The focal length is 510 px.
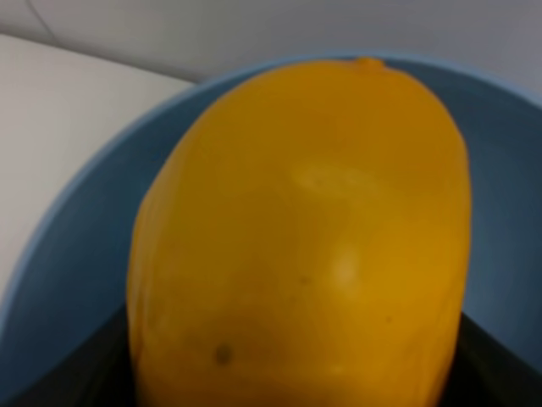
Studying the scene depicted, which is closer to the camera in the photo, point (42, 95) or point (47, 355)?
point (47, 355)

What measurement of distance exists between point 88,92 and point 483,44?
0.216 m

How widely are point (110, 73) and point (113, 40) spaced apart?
0.109 feet

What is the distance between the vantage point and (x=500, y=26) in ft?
0.554

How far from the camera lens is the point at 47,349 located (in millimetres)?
182

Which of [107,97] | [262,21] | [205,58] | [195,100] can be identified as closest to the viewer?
[195,100]

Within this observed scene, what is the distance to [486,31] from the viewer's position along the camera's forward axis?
173 millimetres

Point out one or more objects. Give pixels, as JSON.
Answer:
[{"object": "mango", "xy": [305, 238]}]

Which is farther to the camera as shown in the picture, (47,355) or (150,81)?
(150,81)

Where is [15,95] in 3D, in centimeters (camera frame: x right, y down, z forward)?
(-15.1, -6.6, 30.7)

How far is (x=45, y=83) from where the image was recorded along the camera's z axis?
1.003 feet

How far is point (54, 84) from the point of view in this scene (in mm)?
304

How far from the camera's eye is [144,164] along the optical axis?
18.8 centimetres

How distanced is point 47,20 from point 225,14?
12.1 centimetres

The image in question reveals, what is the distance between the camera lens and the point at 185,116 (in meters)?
0.179

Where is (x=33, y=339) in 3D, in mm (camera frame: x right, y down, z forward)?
(-81, 46, 178)

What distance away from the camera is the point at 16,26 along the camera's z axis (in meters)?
0.299

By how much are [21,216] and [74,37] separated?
0.334 feet
